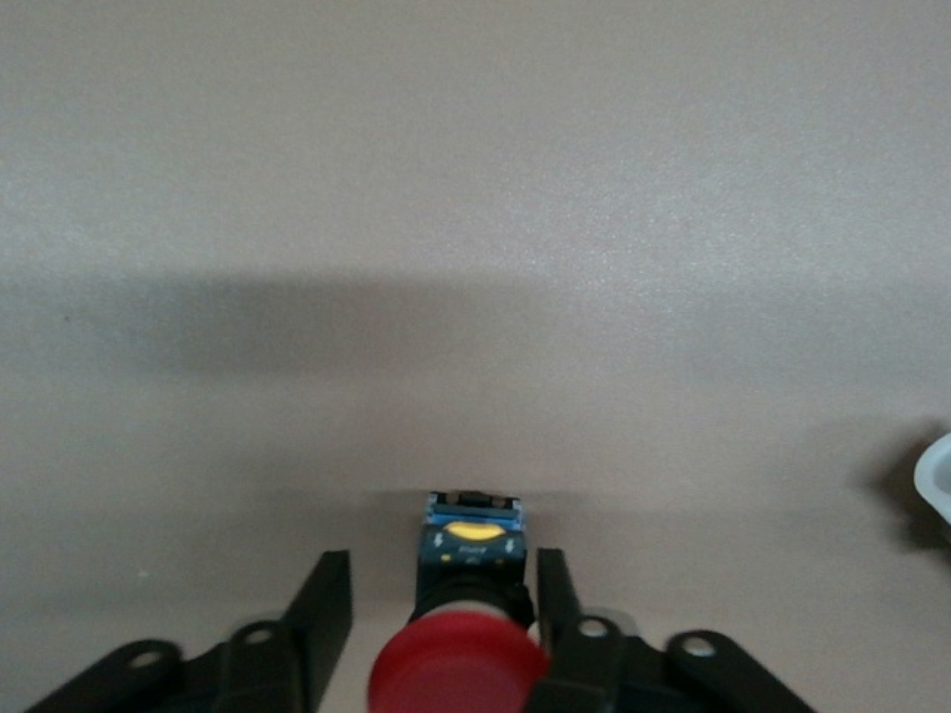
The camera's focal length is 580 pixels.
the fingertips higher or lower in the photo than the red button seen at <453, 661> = higher
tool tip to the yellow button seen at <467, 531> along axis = 0.7 cm
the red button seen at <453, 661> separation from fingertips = 4.4 cm
